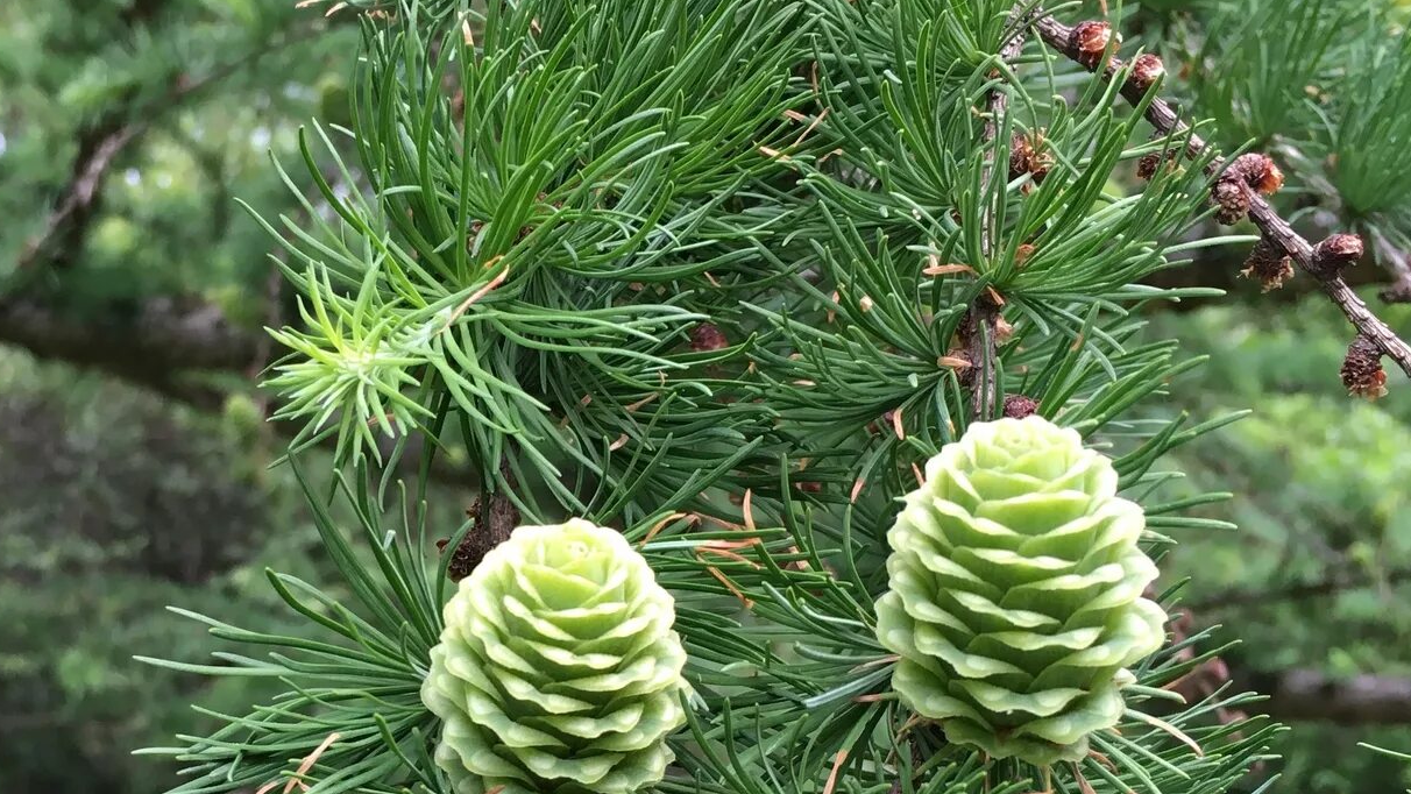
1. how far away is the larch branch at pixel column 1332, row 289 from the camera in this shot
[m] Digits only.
0.21
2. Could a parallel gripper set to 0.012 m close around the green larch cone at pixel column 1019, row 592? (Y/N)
N
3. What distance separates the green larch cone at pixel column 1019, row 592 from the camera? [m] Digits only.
0.18
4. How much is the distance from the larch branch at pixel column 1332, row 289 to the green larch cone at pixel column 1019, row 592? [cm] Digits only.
6
